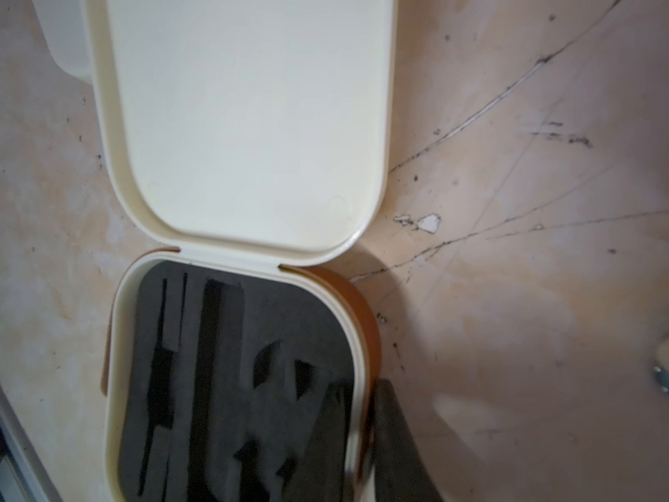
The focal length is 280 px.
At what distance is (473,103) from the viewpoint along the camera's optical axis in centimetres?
8.9

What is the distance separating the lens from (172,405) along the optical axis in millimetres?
124

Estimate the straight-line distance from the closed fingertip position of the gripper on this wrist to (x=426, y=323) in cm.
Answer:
3.6

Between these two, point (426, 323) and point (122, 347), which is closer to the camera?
point (426, 323)

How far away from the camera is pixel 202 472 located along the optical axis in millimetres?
120

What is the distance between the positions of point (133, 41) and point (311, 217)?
0.290ft

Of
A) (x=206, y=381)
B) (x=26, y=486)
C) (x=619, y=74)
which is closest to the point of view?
(x=619, y=74)

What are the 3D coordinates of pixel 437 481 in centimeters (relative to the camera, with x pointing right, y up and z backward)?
(3.6, -7.3, -9.5)

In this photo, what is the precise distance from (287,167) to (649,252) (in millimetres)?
109

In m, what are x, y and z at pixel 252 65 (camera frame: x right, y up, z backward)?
(-0.026, 0.056, -0.092)

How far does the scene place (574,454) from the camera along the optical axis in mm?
80

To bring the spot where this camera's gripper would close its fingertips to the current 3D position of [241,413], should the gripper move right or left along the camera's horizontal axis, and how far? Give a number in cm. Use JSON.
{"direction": "left", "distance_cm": 4.3}

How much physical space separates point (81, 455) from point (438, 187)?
0.763 feet

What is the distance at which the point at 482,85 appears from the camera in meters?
0.088

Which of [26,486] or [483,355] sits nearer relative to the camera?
[483,355]

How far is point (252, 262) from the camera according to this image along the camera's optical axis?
10.1 cm

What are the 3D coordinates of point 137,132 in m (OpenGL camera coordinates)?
(-0.074, 0.042, -0.112)

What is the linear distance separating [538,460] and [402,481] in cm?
5.5

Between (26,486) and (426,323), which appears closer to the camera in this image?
(426,323)

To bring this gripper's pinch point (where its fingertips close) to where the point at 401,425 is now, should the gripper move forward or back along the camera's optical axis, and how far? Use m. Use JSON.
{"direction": "back", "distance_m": 0.018}

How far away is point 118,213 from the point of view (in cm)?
15.9

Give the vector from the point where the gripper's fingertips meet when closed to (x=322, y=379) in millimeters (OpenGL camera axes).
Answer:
(-11, 8, -4)

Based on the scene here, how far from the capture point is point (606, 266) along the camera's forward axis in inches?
3.01

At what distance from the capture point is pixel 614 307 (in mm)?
76

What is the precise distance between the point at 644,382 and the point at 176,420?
0.525 feet

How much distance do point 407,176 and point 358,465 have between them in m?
0.088

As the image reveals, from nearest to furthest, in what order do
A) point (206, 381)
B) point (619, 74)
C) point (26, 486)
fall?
point (619, 74) → point (206, 381) → point (26, 486)
